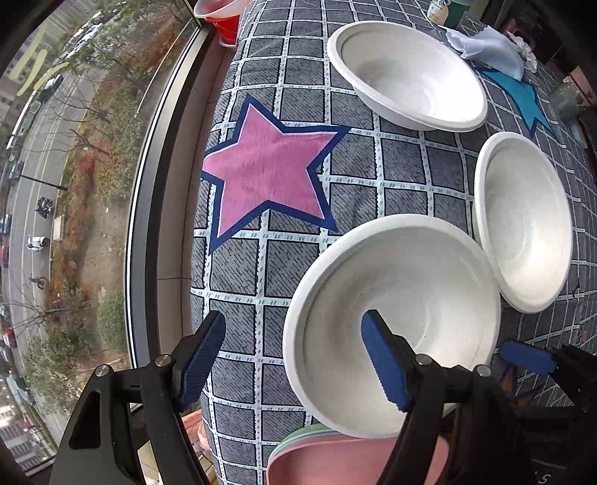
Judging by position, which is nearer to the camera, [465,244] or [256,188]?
[465,244]

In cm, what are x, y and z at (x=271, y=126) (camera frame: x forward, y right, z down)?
(20.8, -2.2, -13.0)

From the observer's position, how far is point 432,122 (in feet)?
0.44

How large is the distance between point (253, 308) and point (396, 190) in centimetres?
17.5

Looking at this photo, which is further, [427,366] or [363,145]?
[363,145]

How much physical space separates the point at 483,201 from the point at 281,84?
0.23 m

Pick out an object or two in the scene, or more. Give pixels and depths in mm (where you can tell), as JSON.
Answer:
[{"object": "pink star", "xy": [267, 175], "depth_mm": 207}, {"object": "window", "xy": [75, 187]}, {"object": "grey grid-patterned cloth", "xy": [403, 164], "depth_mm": 199}]

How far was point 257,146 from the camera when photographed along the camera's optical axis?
0.21 metres

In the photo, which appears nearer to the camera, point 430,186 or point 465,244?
point 465,244

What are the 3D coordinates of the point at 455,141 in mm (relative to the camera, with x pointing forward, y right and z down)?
(193, 187, -129)

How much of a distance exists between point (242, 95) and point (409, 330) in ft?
0.98

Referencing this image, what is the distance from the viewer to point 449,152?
0.20m

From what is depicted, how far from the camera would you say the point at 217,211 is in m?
0.21

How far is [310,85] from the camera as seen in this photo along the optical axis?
0.677ft

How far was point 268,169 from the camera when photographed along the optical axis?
20.7 centimetres

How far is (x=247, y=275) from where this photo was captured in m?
0.21

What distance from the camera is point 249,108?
0.21 meters

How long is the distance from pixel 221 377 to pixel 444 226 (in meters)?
0.24
